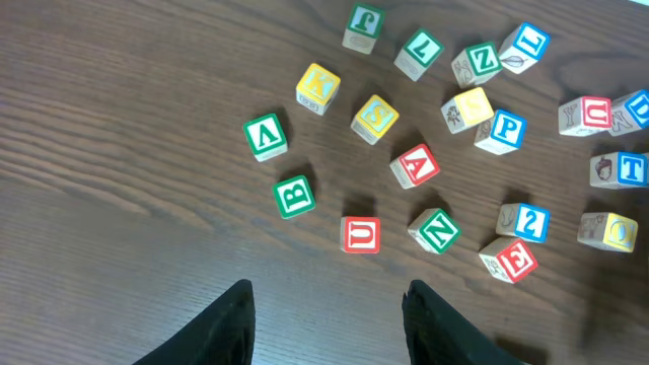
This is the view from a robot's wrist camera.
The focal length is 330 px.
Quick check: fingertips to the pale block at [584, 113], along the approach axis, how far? about 9.4 inches
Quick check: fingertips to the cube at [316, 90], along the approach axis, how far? about 9.0 inches
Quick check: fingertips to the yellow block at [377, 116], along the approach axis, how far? about 8.7 inches
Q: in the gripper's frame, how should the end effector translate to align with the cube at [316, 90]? left: 0.3 inches, up: 0.7 inches
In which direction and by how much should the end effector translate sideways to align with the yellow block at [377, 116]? right: 1.8 inches
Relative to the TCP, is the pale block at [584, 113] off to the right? yes
